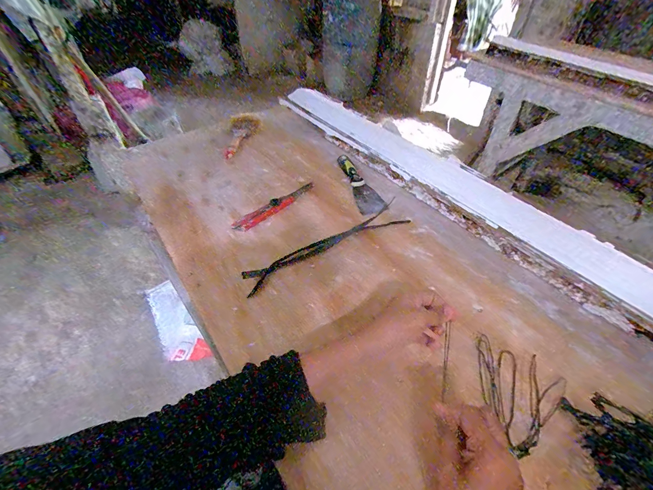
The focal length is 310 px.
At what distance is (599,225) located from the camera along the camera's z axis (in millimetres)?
1868

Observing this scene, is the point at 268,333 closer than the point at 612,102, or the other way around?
the point at 268,333

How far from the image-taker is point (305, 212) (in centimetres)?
59.4

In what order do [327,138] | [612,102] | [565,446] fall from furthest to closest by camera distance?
1. [612,102]
2. [327,138]
3. [565,446]

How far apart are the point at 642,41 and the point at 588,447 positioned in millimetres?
2100

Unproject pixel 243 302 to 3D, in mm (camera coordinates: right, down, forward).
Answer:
(-124, 85, 460)

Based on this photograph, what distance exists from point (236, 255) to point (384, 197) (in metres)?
0.326

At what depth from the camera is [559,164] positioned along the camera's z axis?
1.864 meters

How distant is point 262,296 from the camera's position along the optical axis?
1.533ft

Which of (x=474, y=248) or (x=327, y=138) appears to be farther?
(x=327, y=138)

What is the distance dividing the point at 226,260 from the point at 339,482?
1.124 ft

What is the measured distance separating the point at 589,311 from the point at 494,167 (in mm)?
1082

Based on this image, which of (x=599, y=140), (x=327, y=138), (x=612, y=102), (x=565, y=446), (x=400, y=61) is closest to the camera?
(x=565, y=446)

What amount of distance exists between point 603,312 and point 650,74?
189.8cm

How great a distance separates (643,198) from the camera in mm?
1696

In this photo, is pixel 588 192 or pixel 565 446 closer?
pixel 565 446

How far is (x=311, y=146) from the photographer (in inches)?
29.20

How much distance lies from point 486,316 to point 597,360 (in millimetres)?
137

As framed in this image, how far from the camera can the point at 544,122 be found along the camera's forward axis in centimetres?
115.6

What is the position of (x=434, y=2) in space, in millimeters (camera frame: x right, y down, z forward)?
(734, -1648, 2101)

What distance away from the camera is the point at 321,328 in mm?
432

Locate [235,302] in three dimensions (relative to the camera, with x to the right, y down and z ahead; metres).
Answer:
(-0.136, 0.085, 0.458)

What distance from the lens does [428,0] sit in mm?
2114
